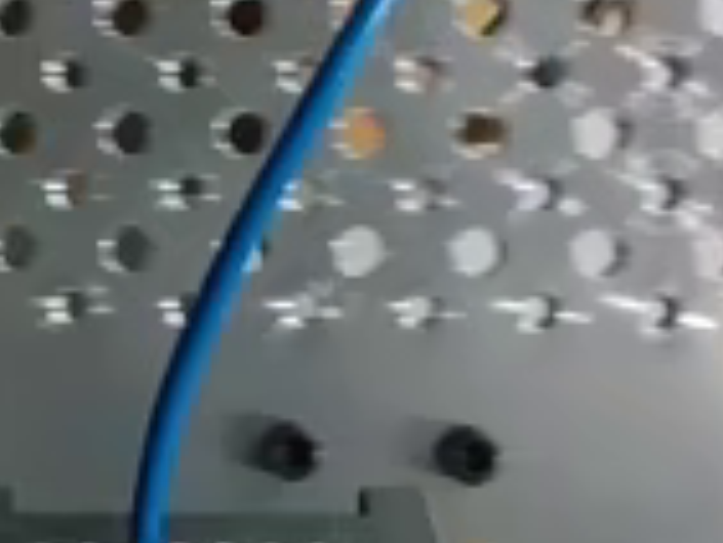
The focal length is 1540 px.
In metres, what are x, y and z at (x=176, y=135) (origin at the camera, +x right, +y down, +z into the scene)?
(-0.031, -0.023, 0.262)

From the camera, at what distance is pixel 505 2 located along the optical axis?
26.6cm

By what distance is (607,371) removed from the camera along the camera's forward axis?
0.268 metres

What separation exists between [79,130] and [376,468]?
77 mm

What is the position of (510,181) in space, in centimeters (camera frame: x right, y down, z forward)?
(2.5, -1.5, 26.6)

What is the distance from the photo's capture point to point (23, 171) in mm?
260

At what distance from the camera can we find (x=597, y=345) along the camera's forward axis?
0.878ft

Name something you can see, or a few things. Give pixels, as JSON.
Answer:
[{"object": "blue cable", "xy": [299, 156]}]

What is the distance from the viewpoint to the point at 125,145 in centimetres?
26.3

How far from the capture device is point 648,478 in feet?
0.882

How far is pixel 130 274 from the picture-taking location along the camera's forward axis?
0.859 feet

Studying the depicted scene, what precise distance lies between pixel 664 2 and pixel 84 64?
0.097m

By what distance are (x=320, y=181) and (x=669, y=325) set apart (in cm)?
6.3

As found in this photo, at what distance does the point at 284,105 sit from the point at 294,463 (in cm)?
6.1

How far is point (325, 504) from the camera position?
266 mm
